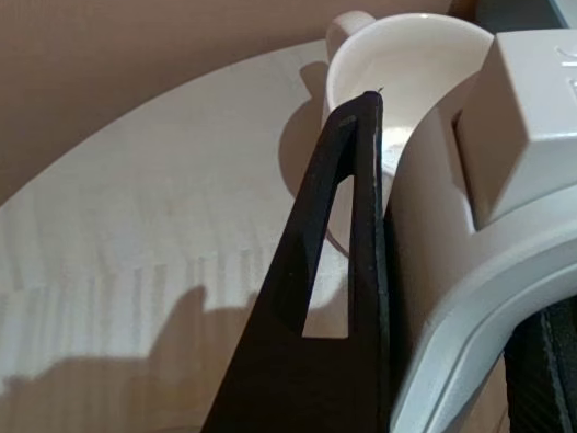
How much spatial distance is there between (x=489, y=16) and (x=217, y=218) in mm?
200

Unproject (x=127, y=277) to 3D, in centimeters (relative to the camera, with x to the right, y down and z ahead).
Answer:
(-7.8, 3.0, 37.7)

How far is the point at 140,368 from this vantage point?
35.5 centimetres

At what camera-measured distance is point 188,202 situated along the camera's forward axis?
399mm

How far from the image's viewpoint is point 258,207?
39.9cm

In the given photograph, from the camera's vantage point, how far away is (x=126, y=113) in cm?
43.7

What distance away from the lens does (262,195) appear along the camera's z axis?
40.4 centimetres

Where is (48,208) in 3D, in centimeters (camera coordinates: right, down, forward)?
(-12.4, -0.5, 40.0)

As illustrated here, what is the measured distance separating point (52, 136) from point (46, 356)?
18.5 centimetres

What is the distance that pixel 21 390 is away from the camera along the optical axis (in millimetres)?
350

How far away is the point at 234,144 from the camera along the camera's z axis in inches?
16.62

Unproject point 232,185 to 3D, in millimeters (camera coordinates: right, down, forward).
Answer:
(-29, -18, 406)

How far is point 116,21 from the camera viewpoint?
417 millimetres

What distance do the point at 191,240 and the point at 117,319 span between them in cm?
5.3

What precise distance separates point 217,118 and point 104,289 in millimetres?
121

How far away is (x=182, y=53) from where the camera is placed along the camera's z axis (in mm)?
447

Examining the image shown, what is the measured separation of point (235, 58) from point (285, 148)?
0.08 meters
